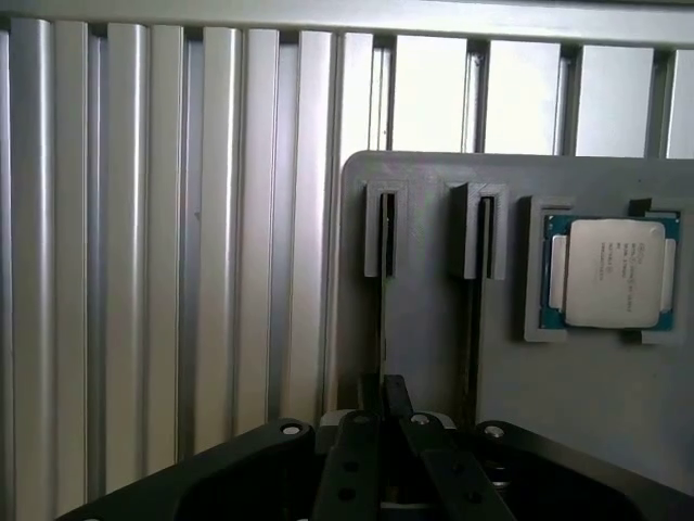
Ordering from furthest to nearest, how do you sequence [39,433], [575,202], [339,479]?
1. [39,433]
2. [575,202]
3. [339,479]

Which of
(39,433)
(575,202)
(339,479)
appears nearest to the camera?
(339,479)

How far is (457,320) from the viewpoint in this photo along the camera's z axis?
7.05 inches

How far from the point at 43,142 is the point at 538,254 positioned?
8.29 inches

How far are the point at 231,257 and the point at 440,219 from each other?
90 mm

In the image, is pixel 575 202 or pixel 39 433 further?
pixel 39 433

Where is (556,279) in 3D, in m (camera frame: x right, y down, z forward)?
(0.082, 0.005, 0.166)

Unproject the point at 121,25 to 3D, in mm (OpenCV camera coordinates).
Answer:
(-94, -100, 176)

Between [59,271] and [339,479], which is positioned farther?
[59,271]

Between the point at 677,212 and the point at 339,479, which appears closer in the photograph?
the point at 339,479

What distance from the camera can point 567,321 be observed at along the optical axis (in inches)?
6.53

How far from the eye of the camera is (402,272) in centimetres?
17.8

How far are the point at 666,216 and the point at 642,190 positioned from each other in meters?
0.015

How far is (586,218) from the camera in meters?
0.168

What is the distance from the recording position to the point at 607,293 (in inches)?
6.48

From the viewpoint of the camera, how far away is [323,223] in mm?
183

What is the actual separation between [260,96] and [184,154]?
0.134ft

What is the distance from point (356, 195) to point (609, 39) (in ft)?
0.416

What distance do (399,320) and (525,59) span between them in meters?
0.123

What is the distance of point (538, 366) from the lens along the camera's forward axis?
180mm

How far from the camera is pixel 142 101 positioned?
0.590 feet

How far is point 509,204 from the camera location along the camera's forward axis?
0.580ft

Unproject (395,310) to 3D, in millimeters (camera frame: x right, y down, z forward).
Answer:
(21, 19, 179)
